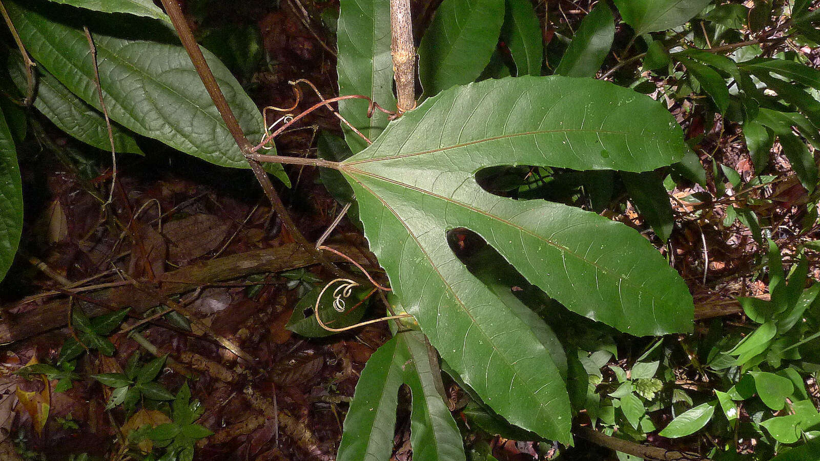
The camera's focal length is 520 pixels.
Question: What distance separates the leaf midrib located at (488, 215) from the camera? Use centimeters. No need to be exact.
Answer: 20

Question: What distance separates the thin dry stick located at (104, 114) from the camera? Use centimeters. No need to be exact.
Answer: 24

Question: What distance separates pixel (646, 185) from the camera? Use centimeters. No need to be exact.
Answer: 28

Question: What distance separates pixel (40, 326) from the camera? Use centimeters. No need to be exact.
Answer: 36

Question: What distance separates pixel (149, 105) from the camera? Use centimeters. No need to be exact.
Answer: 23

